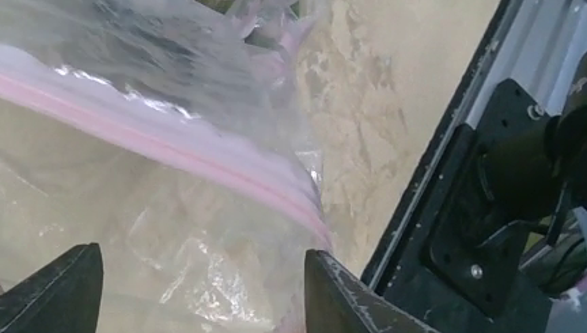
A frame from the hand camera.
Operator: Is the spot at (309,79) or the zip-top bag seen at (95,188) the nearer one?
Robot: zip-top bag seen at (95,188)
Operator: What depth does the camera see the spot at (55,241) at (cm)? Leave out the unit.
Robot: 27.8
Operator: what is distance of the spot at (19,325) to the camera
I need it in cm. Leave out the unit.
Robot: 8.9
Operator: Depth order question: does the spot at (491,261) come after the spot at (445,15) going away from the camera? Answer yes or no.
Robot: no
